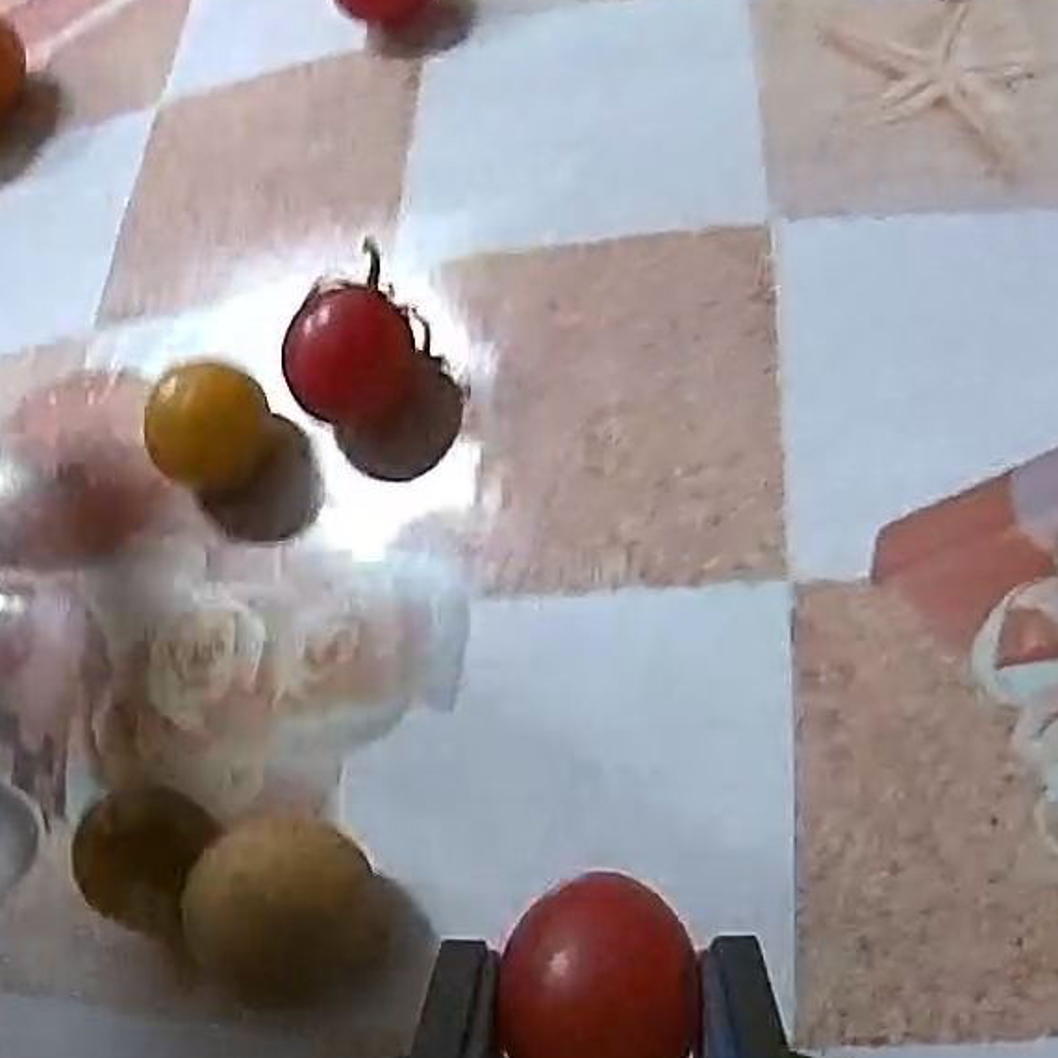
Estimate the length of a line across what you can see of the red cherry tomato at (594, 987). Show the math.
Actual size ≈ 2.0 cm
Edges: (497, 987), (701, 987)
Apparent size = 701 − 497 = 204 px
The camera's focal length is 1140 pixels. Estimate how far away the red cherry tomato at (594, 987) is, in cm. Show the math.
Distance = focal length × actual size ÷ apparent size = 1140 × 2.0 ÷ 204 = 11.2 cm
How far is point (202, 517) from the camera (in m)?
0.185
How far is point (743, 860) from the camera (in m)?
0.151
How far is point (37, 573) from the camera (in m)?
0.192
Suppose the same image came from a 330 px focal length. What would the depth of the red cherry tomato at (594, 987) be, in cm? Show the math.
Distance = focal length × actual size ÷ apparent size = 330 × 2.0 ÷ 204 = 3.2 cm
